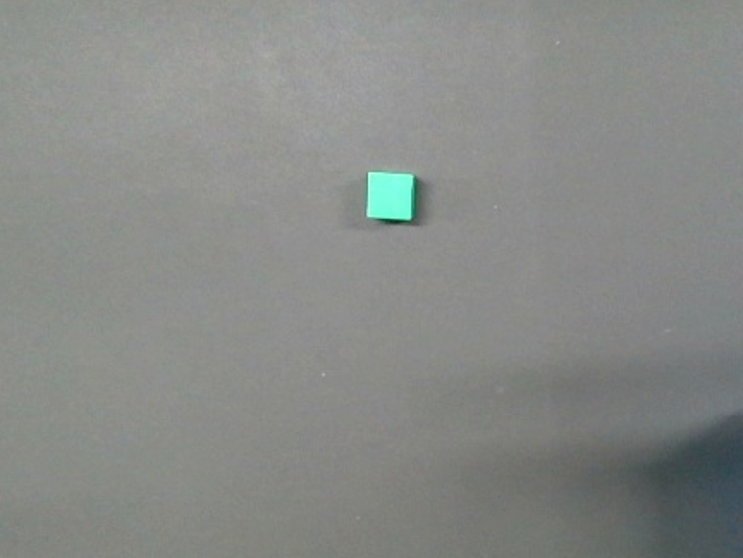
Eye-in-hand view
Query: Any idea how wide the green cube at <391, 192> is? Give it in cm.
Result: about 3.7 cm
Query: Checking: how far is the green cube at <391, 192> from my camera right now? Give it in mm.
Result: about 544 mm
